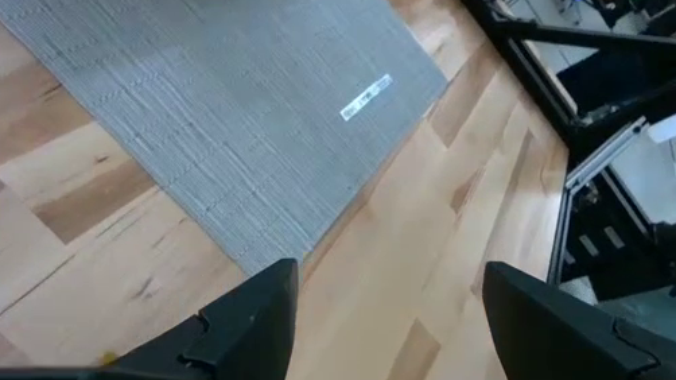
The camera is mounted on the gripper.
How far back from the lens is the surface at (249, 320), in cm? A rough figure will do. ~7 cm
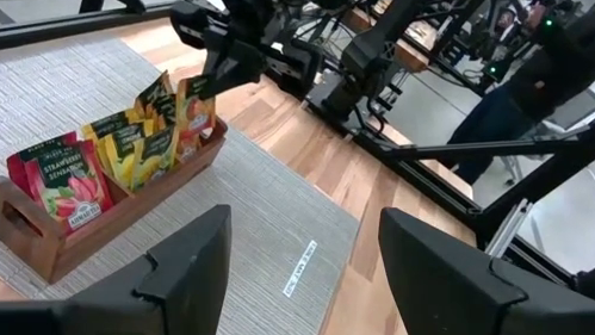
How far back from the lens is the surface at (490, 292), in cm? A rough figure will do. ~6 cm
